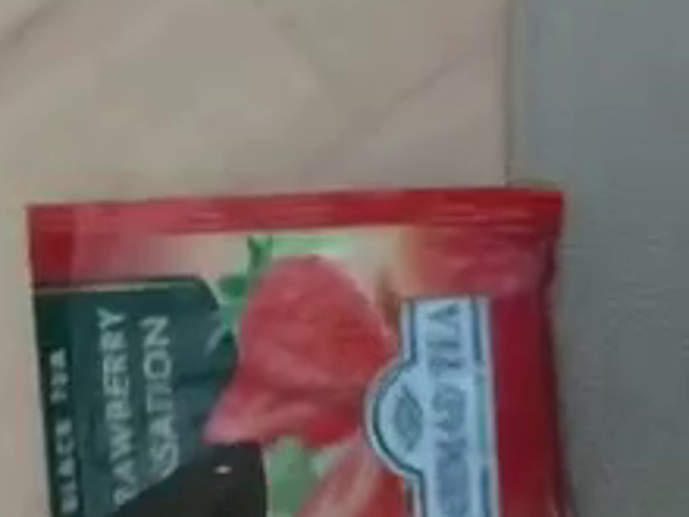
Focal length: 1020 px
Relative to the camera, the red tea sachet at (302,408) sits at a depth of 0.138 metres.
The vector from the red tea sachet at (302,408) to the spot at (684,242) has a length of 0.058 metres.
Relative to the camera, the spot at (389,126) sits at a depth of 0.144 metres.
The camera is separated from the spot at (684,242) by 0.139 metres.
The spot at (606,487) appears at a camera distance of 0.138 metres.
